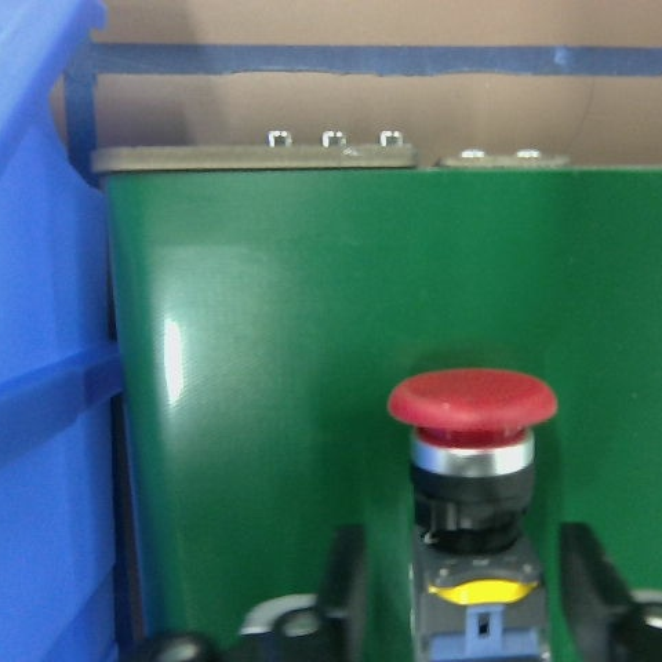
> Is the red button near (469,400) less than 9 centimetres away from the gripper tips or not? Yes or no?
Yes
